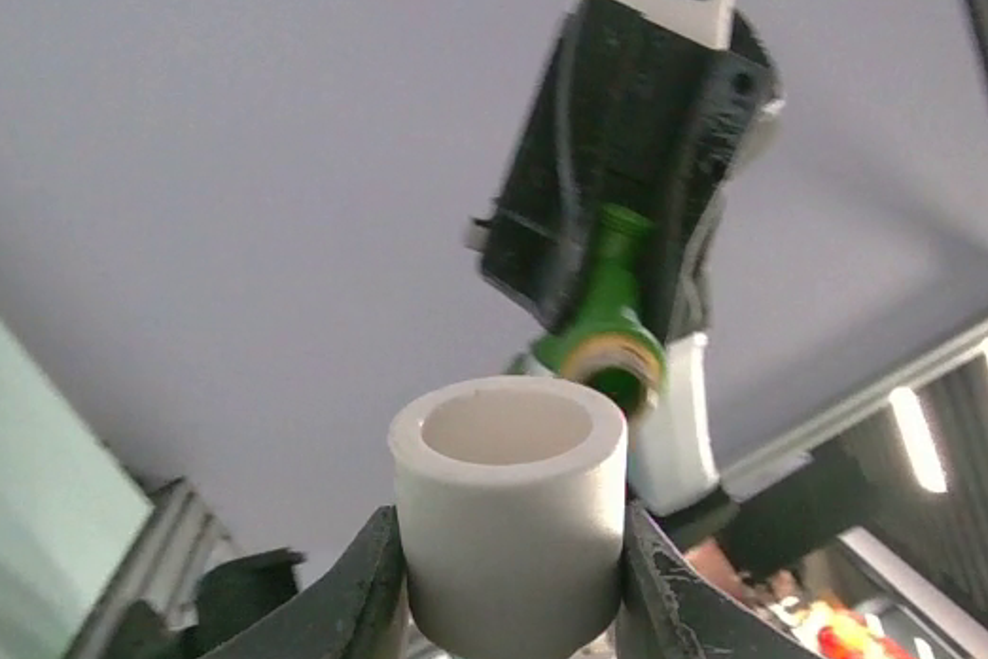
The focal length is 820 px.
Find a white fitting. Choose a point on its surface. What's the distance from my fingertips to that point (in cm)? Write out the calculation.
Where the fingertips would meet: at (522, 521), depth ≈ 14.9 cm
White fitting: at (510, 440), depth ≈ 12.5 cm
Forward = object depth − fingertip depth = 12.5 − 14.9 = -2.4 cm
Right of the fingertips ≈ -0.1 cm
Down from the fingertips ≈ -1.5 cm
Total distance = √(forward² + right² + down²) = √((-2.4)² + (-0.1)² + (-1.5)²) = 2.8 cm
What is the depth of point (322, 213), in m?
0.774
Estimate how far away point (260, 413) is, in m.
0.828
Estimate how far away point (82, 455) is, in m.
0.689
